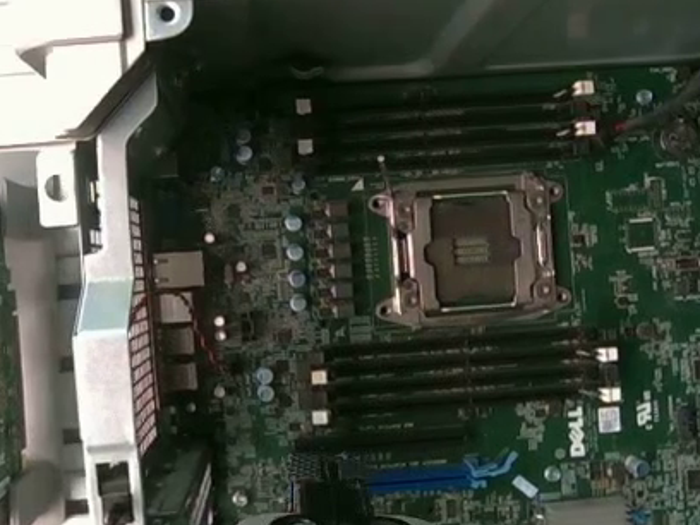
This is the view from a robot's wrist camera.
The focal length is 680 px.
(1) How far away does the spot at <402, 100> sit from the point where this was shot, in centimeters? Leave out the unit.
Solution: 36
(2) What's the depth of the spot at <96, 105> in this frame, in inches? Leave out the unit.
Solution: 8
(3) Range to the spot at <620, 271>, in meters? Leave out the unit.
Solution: 0.37
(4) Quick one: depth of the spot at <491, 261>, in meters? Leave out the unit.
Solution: 0.36
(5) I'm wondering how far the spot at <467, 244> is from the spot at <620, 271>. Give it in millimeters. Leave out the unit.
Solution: 83
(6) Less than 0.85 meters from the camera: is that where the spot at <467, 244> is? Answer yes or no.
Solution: yes
